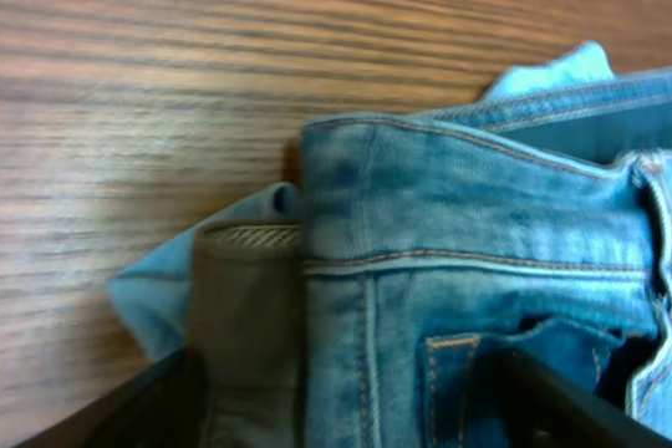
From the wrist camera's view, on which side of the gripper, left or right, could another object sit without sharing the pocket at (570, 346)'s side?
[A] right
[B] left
B
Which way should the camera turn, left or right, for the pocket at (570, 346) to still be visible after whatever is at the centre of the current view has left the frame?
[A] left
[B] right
B
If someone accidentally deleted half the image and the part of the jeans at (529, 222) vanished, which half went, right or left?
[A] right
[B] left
A
